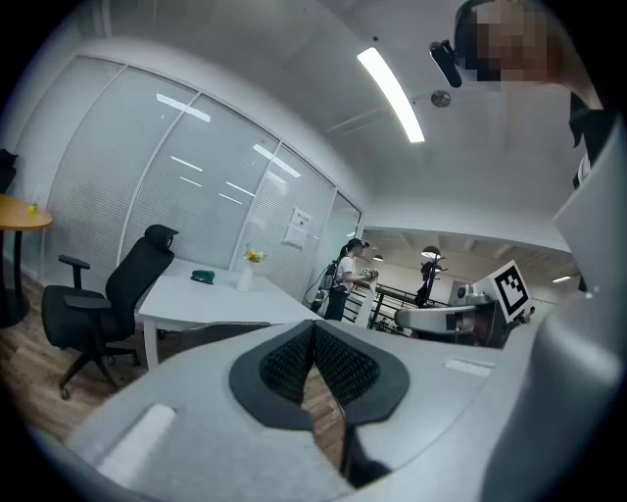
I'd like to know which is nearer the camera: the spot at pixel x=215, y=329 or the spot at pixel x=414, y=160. The spot at pixel x=215, y=329
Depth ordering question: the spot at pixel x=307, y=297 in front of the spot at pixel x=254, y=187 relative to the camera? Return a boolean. False
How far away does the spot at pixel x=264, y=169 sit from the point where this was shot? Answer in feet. ~5.1 ft
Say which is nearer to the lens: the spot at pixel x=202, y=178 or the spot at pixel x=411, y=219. The spot at pixel x=202, y=178
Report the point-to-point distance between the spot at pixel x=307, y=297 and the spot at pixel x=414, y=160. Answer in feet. ~11.3 ft
